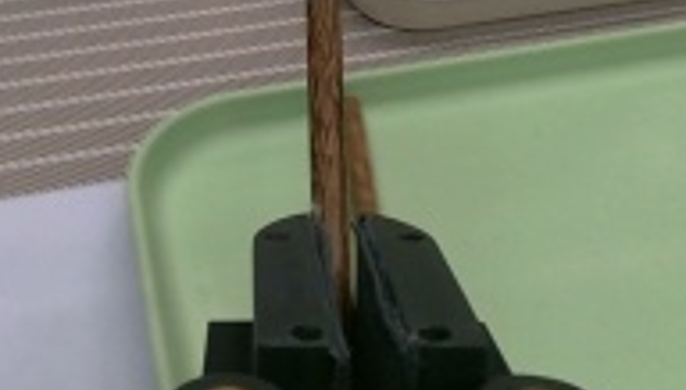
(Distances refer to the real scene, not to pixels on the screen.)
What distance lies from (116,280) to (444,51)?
0.14 meters

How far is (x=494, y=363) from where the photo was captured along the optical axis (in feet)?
0.26

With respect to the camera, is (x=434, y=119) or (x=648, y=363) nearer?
(x=648, y=363)

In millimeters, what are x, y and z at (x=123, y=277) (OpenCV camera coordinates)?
(-56, 21, 191)

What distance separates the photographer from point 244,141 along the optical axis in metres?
0.23

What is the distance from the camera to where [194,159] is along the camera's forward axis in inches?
8.59

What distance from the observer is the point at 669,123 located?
247mm

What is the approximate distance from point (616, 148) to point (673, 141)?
19mm

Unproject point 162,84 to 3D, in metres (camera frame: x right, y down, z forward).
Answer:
(-0.058, -0.035, 0.245)

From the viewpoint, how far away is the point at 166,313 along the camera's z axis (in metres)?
0.18

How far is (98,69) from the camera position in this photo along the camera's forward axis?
24.8 cm

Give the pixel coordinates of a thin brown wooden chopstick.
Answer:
(323, 76)

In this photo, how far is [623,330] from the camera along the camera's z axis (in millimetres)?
192

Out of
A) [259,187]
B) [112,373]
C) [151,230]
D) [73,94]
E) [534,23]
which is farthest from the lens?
[534,23]

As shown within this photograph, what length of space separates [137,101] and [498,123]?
11.1 cm

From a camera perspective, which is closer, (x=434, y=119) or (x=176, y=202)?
(x=176, y=202)

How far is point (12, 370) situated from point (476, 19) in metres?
0.19

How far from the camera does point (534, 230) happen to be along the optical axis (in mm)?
212
